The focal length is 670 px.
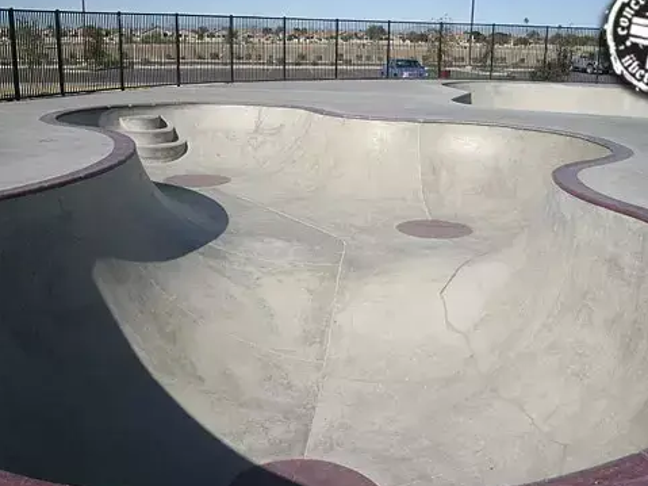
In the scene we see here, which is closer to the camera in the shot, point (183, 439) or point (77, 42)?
point (183, 439)

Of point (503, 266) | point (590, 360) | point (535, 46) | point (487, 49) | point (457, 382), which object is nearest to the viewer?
point (590, 360)

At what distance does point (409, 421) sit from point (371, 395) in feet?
1.61

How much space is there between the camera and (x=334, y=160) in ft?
40.3

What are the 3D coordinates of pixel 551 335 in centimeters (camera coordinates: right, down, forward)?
(195, 79, 573)

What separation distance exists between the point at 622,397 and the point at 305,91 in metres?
16.1

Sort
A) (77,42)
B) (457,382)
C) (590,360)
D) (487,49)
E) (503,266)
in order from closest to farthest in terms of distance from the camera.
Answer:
(590,360), (457,382), (503,266), (77,42), (487,49)

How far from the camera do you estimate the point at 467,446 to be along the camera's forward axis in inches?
205

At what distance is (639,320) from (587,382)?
601 millimetres

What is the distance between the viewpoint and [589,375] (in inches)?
198

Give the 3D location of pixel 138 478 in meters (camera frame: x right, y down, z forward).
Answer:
(-1.30, 1.66, 4.76)

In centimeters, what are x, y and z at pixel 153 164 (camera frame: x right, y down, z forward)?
(-331, -152, 1316)

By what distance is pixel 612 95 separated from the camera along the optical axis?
19.6 metres

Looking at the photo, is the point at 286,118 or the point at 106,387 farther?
the point at 286,118

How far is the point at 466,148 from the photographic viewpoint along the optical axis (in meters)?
11.5

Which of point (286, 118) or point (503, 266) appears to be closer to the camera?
point (503, 266)

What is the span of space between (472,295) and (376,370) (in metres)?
1.57

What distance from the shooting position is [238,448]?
532 cm

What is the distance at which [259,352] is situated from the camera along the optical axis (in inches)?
259

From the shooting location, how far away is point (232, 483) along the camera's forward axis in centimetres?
487

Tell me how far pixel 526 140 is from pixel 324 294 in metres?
5.20

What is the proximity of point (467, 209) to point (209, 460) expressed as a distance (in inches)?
267

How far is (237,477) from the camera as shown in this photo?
496cm
